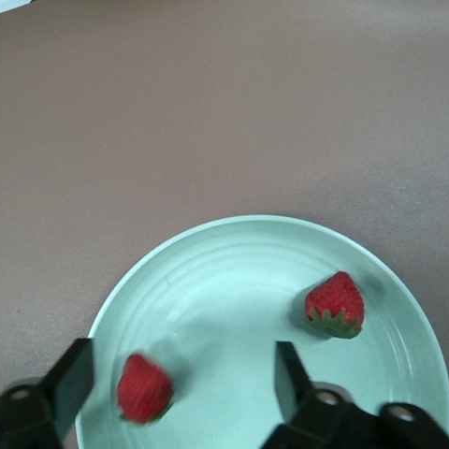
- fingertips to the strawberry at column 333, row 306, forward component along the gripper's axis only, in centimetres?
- Approx. 3.1 centimetres.
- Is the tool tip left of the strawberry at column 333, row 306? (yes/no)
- yes
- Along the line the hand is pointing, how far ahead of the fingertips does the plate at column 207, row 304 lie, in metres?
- Approximately 0.055 metres.
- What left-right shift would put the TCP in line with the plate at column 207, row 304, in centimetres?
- 1.0 centimetres to the right.
